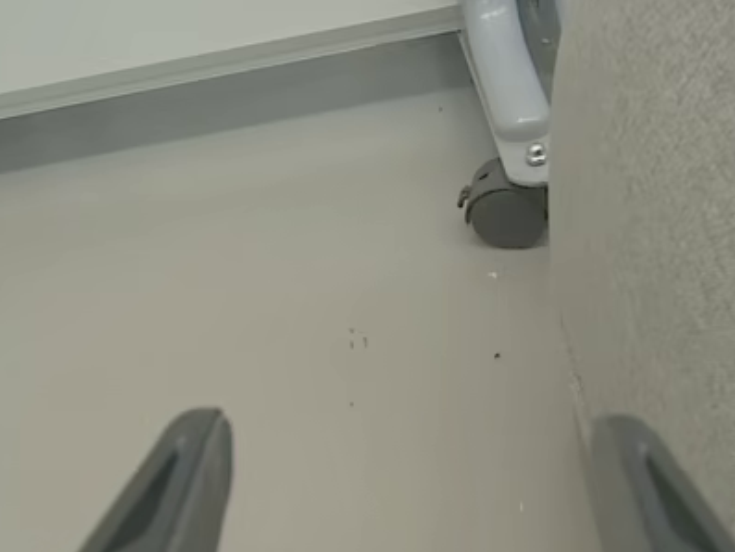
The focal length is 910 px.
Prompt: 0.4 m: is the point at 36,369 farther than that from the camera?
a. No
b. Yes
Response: b.

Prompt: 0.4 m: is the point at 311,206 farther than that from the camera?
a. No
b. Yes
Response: b.

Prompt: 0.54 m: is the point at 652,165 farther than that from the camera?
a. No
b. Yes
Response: a.

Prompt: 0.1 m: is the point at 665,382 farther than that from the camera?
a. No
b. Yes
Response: b.

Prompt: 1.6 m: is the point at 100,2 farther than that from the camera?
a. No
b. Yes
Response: a.

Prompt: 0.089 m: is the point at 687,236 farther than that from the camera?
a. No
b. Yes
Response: b.

